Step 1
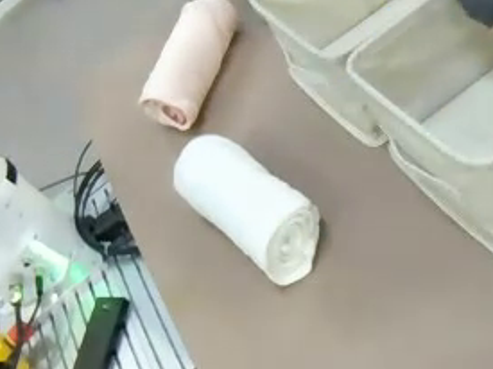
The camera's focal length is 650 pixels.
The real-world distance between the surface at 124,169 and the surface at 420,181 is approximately 458 millimeters.
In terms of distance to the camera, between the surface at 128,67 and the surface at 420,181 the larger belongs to the surface at 128,67.
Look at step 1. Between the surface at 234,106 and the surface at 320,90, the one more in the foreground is the surface at 320,90.
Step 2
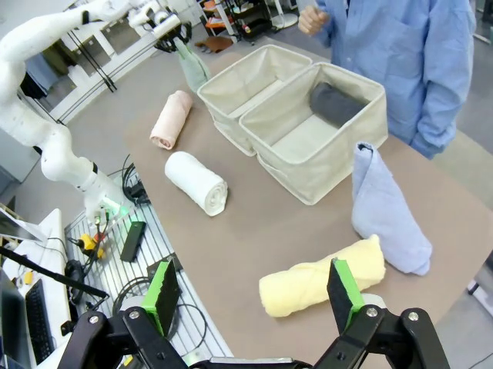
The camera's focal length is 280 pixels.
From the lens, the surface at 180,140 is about 890 millimeters away.
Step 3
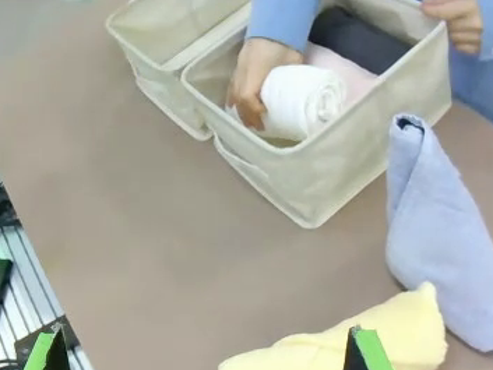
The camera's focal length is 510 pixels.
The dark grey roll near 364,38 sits 656 millimeters from the camera.
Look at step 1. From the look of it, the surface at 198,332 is 697 millimeters from the camera.
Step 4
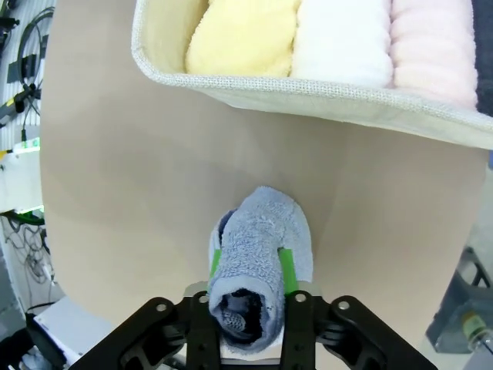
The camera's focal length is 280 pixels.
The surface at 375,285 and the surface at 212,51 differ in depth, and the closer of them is the surface at 212,51.
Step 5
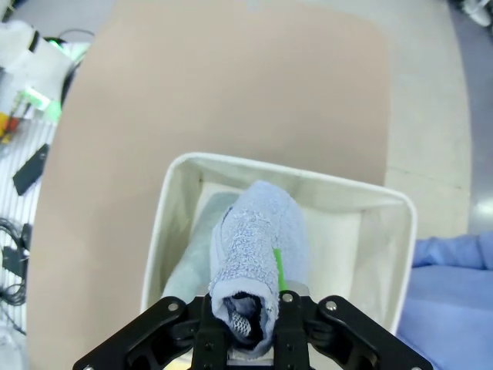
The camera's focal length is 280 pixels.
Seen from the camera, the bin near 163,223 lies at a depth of 282 millimeters.
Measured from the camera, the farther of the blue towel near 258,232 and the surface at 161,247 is the surface at 161,247.
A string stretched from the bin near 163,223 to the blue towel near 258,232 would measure 179 millimeters.
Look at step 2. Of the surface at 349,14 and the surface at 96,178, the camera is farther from the surface at 96,178.
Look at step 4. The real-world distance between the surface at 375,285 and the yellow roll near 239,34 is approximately 270 millimeters.
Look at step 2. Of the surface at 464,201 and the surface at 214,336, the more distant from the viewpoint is the surface at 214,336.
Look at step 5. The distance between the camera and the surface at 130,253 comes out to 406 millimeters.
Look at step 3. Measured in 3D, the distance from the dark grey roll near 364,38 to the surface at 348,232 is 264 millimeters.
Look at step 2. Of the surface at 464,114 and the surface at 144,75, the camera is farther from the surface at 144,75.
